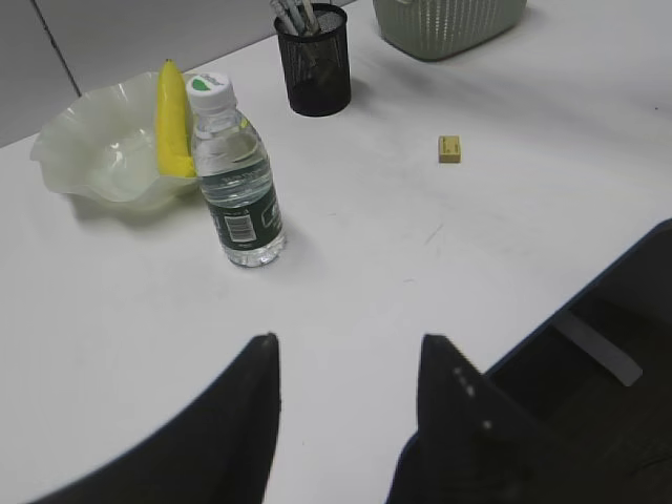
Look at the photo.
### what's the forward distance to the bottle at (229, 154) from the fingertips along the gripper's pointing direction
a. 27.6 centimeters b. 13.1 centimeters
a

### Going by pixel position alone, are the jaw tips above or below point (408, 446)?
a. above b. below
a

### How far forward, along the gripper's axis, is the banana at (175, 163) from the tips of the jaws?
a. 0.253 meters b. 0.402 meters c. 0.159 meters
b

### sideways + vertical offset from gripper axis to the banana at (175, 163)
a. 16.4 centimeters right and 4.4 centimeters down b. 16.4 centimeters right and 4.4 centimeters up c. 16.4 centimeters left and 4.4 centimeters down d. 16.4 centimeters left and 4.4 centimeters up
c

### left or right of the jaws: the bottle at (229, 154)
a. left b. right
a

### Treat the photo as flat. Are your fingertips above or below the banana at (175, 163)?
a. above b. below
b

